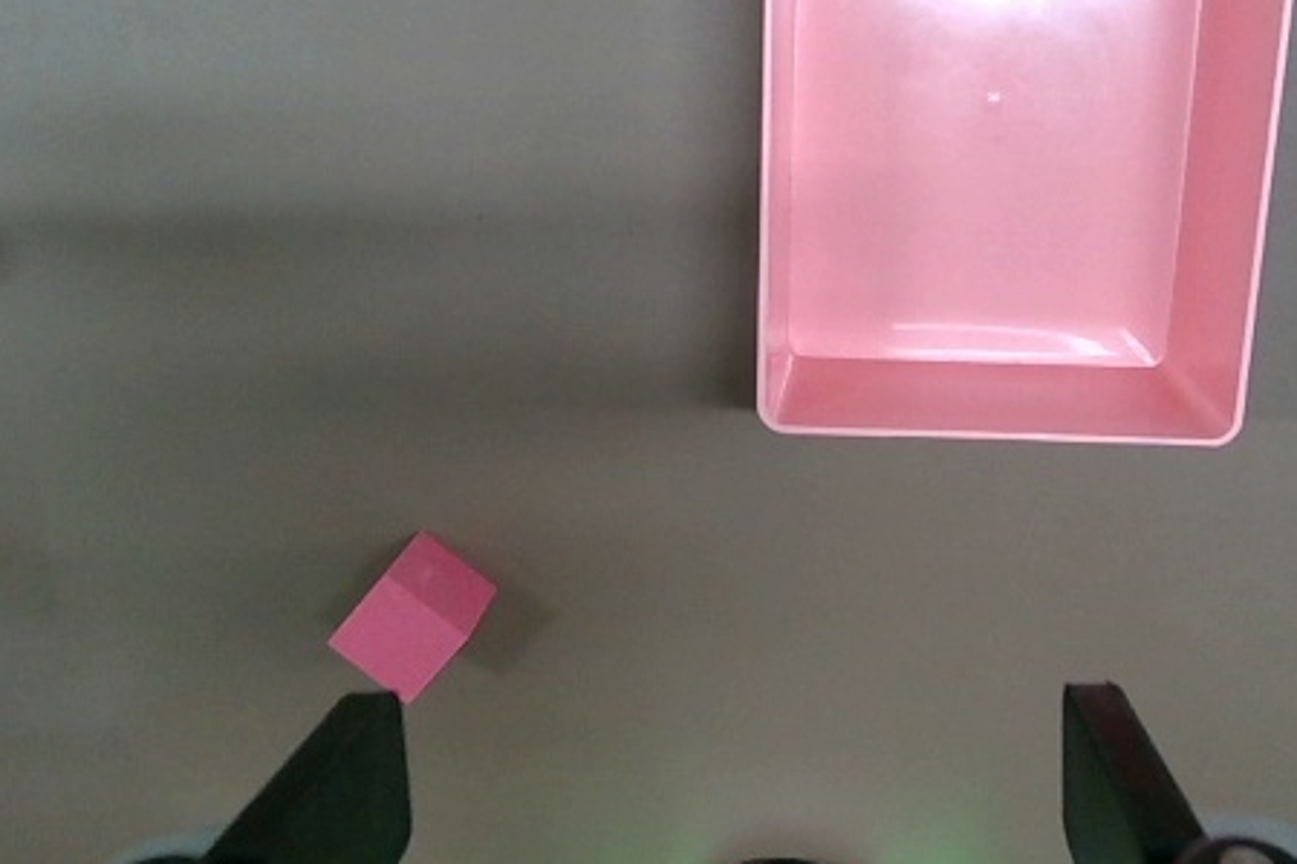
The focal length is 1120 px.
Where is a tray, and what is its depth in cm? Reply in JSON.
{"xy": [1000, 420], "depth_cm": 57.9}
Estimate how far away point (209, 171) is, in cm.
64.0
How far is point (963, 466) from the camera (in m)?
0.670
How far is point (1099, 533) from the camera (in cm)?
67.8
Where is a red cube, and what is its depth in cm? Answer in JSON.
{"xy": [408, 616], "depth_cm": 64.1}
